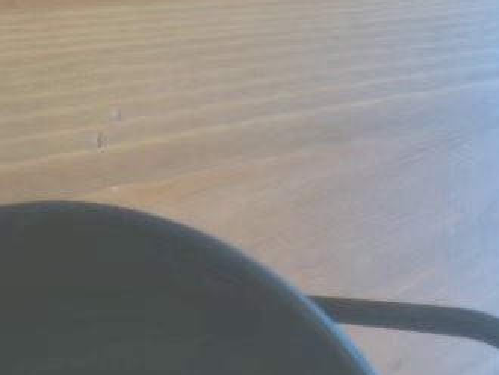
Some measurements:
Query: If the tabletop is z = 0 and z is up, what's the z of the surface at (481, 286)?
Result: ~0.0 inches
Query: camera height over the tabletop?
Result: ~8.4 inches
